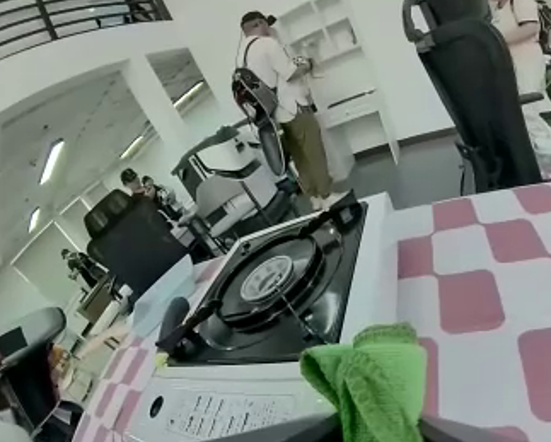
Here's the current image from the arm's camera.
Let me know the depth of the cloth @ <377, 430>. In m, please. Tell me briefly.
Looking through the camera, the cloth @ <377, 430> is about 0.057 m away.
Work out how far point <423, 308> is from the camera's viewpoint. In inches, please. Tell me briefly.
The distance between the lens and point <423, 308> is 8.7 in.
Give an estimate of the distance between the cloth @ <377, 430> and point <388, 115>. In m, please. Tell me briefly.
The straight-line distance between the cloth @ <377, 430> and point <388, 115> is 3.213 m.
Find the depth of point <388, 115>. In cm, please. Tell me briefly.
Measured from the camera, point <388, 115> is 275.6 cm away.
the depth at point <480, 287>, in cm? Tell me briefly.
Relative to the camera, point <480, 287> sits at a depth of 19.7 cm.
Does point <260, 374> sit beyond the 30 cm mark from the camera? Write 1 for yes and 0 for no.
0
